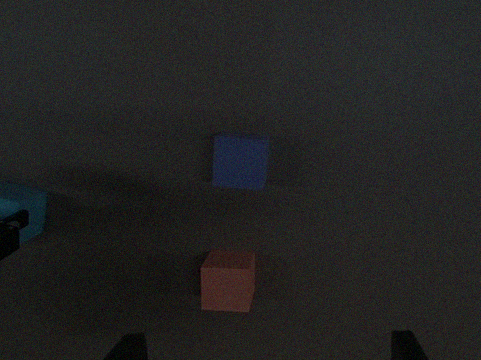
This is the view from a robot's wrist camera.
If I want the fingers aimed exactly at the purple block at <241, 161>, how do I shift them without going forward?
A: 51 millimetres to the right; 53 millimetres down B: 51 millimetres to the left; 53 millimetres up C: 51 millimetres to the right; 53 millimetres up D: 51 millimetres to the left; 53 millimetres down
B
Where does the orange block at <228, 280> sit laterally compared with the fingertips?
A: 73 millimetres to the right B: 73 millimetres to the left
B
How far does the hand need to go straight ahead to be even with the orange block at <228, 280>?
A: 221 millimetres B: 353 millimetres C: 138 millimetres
B
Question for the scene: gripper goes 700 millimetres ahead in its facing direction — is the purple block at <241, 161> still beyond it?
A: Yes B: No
B
